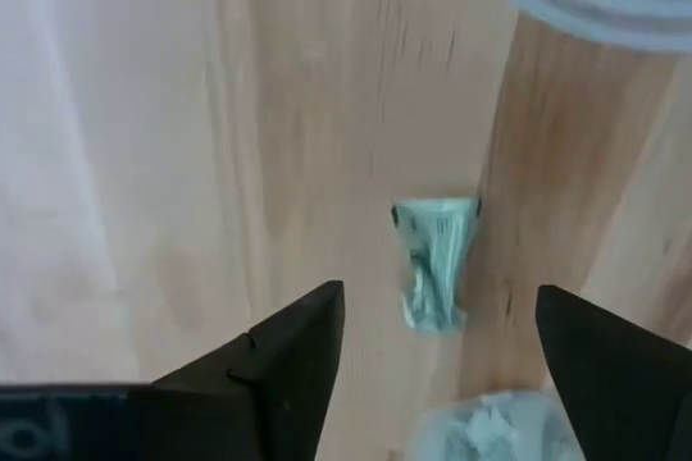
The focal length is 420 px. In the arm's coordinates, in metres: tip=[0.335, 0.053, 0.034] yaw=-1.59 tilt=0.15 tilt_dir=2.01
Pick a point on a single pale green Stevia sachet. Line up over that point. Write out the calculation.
Single pale green Stevia sachet: pixel (432, 260)
Spot straight below the gripper: (454, 247)
Offset right in the picture: about -0.008 m
Offset up in the picture: about -0.006 m
Picture right, in the arm's axes = (cos(yaw), sin(yaw)) = (cos(-1.59), sin(-1.59)) = (-0.019, -1.000)
Picture up, in the arm's axes = (-sin(yaw), cos(yaw)) = (1.000, -0.019)
Move = offset right * picture right + offset up * picture up = -0.008 * (-0.019, -1.000) + (-0.006) * (1.000, -0.019) = (-0.006, 0.008) m
Target = tip + move = (0.335, 0.053) + (-0.006, 0.008) = (0.329, 0.061) m
Distance to move = sqrt((-0.006)^2 + 0.008^2) = 0.010 m
Lined up to begin with (within 0.02 m)? 0.010 < 0.02, so yes
